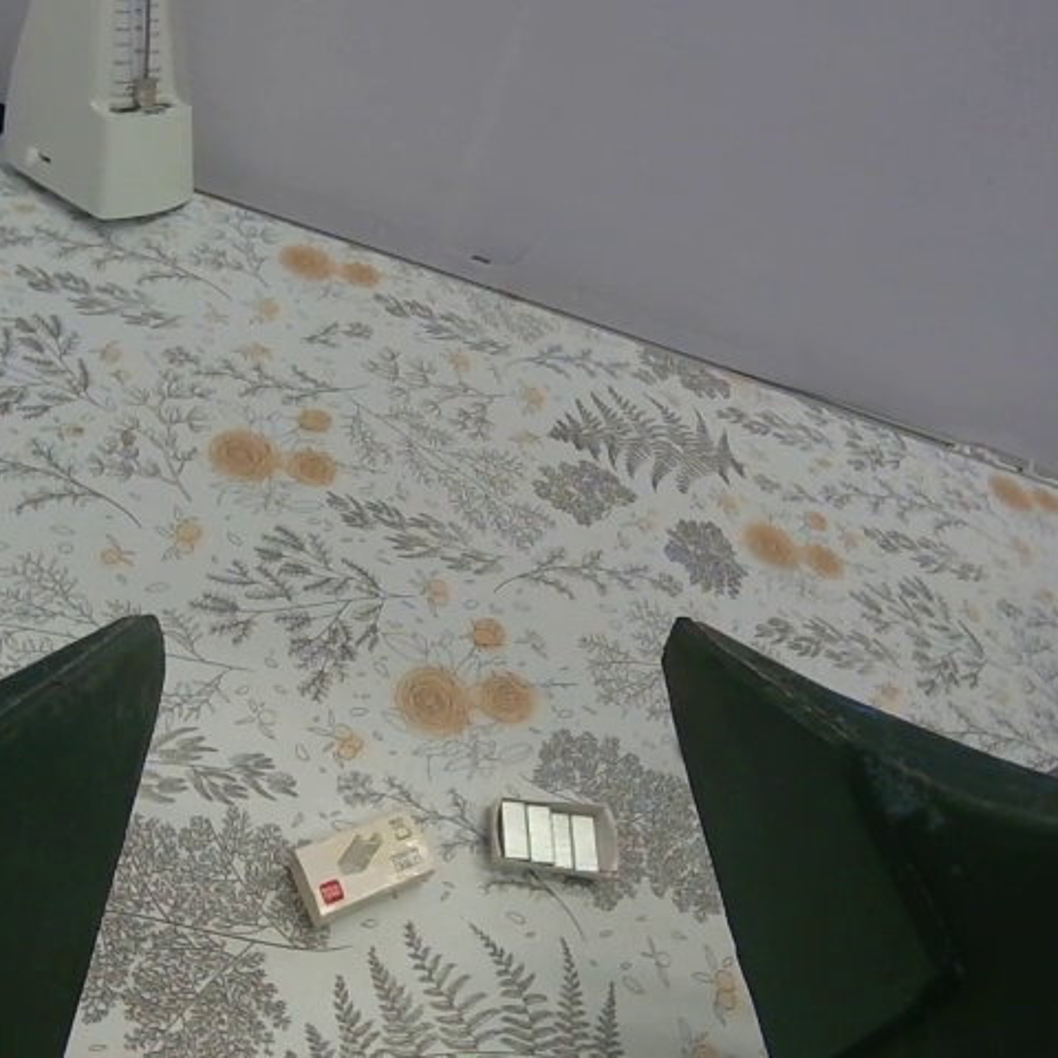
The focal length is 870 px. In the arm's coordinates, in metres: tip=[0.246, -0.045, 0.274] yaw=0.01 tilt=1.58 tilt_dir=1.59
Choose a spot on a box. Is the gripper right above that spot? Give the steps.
Box: pixel (380, 858)
Where the gripper would land: (213, 986)
Error right in the picture ≈ 0.059 m
Error up in the picture ≈ 0.050 m
Picture right, in the arm's axes = (cos(yaw), sin(yaw)) = (cos(0.01), sin(0.01)) = (1.000, 0.010)
Picture up, in the arm's axes = (-sin(yaw), cos(yaw)) = (-0.010, 1.000)
Move = error right × picture right + error up × picture up = 0.059 × (1.000, 0.010) + 0.050 × (-0.010, 1.000) = (0.058, 0.051) m
New position = tip + move = (0.246, -0.045) + (0.058, 0.051) = (0.304, 0.006) m
Length of the move = √(0.058² + 0.051²) = 0.077 m
Lined up (within 0.02 m)? 0.077 ≥ 0.02, so no
